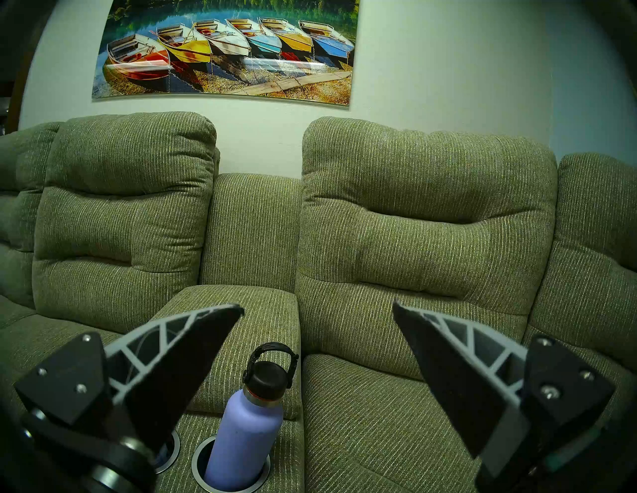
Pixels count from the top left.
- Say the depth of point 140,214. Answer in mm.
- Around 624 mm
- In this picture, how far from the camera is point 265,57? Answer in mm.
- Around 912 mm
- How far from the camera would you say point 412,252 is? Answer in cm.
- Around 58.6 cm
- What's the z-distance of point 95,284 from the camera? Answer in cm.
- Around 58.5 cm
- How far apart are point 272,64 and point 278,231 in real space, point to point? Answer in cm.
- Around 72.0 cm
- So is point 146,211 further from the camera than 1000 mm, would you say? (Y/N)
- N
